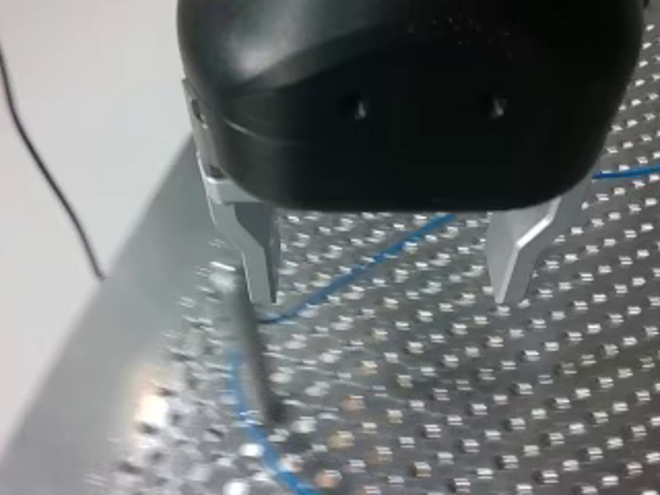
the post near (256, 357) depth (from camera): 333mm.
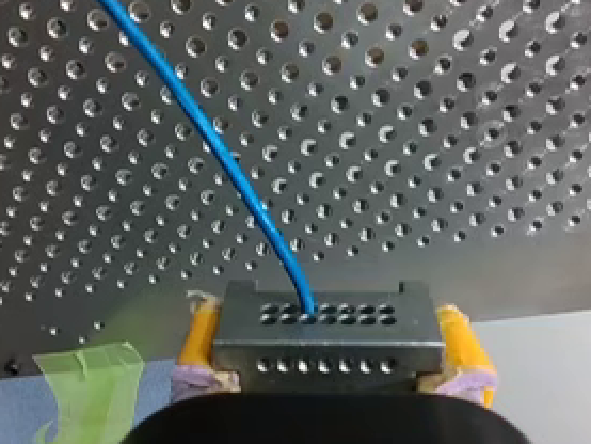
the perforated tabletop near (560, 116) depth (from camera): 295mm.
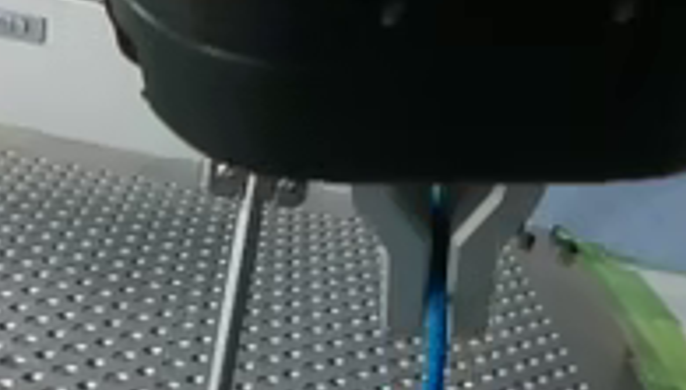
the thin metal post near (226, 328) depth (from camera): 348mm.
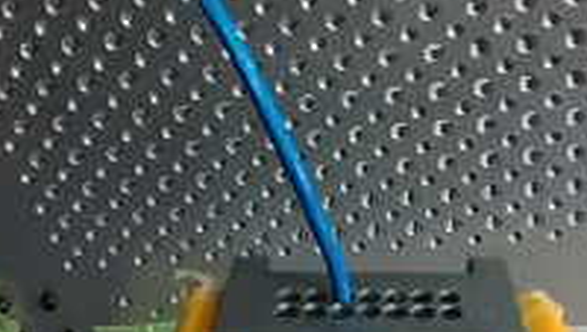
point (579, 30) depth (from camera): 360mm.
